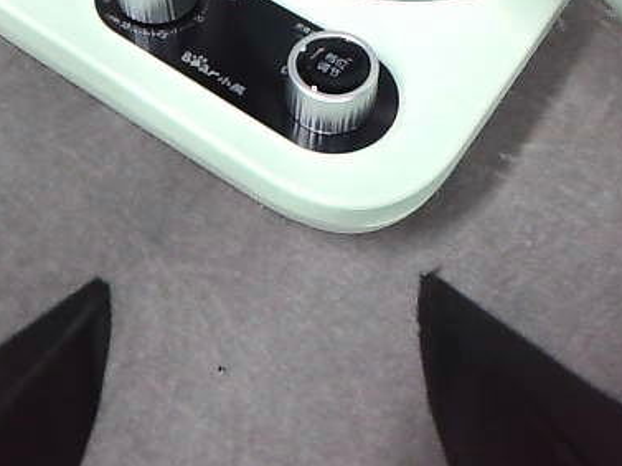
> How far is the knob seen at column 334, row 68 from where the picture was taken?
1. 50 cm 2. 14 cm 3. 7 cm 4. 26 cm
4.
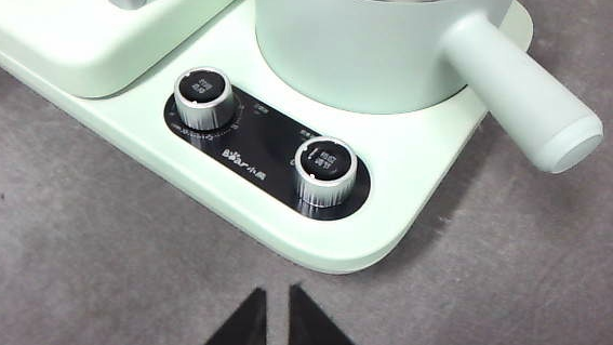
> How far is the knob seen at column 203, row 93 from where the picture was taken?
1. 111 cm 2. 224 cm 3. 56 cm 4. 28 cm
4.
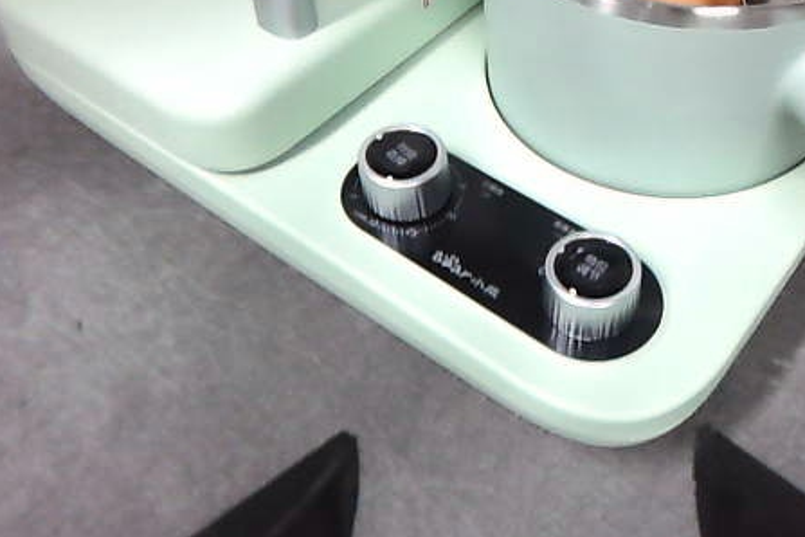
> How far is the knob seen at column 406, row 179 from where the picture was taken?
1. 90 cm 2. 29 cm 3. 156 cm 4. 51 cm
2.
